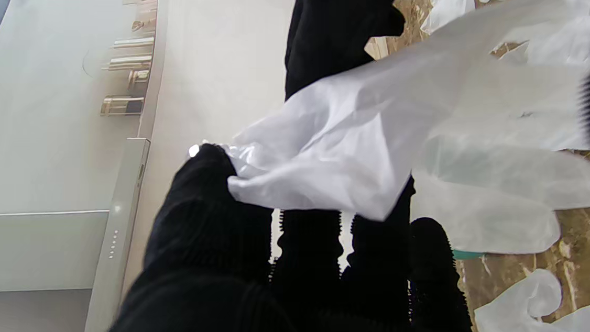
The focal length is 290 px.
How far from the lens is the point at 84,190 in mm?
718

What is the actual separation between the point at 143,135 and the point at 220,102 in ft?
0.78

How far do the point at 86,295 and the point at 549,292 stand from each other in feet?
2.65

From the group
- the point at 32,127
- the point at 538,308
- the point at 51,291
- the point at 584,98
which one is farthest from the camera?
the point at 32,127

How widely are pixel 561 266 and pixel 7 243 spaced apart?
1018 mm

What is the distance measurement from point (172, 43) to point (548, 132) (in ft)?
3.15

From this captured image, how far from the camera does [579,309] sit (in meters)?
0.24

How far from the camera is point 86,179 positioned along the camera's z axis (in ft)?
2.39

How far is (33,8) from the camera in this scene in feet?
3.23

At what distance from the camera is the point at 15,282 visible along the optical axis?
618 mm

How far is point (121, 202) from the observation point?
2.308 ft

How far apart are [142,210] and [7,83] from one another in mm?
630

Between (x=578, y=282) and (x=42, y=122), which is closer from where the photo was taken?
(x=578, y=282)

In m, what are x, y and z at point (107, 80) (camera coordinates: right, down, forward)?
(-0.568, -0.259, 0.851)

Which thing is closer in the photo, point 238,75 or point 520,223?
point 520,223

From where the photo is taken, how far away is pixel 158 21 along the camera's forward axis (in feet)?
3.08

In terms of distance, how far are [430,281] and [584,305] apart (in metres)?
0.23

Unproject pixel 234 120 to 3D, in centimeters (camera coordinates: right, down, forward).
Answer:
(-16.9, -12.8, 80.1)

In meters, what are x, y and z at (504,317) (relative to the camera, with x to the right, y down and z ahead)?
(0.224, 0.163, 0.305)

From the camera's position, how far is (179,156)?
769 mm

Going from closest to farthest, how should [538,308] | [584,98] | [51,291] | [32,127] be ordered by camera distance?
[584,98] → [538,308] → [51,291] → [32,127]

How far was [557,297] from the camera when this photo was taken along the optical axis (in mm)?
256

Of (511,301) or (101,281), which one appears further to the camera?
(101,281)
